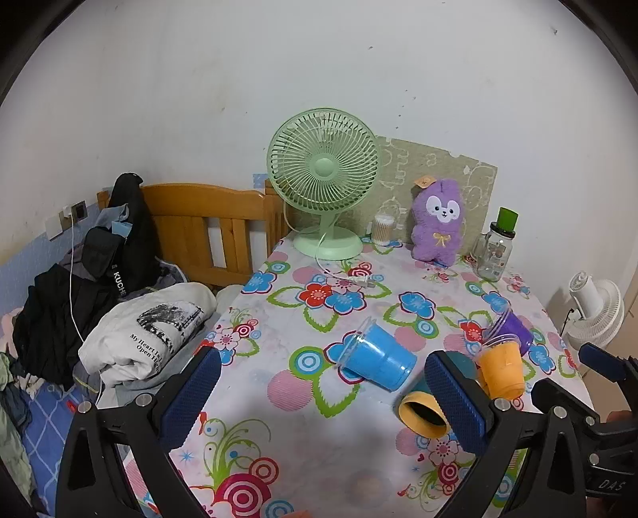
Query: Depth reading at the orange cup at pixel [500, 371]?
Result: The camera sees the orange cup at pixel [500, 371] at a depth of 24.2 cm.
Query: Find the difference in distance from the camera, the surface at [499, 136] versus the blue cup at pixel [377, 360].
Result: In this image, the surface at [499, 136] is behind the blue cup at pixel [377, 360] by roughly 18.6 cm.
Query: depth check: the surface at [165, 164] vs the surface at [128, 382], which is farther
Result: Ranking the surface at [165, 164] and the surface at [128, 382] by depth, the farther comes out as the surface at [165, 164].
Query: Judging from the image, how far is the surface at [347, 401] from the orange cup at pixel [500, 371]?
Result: Measured in 3D, the distance from the surface at [347, 401] to the orange cup at pixel [500, 371] is 20.7 cm.
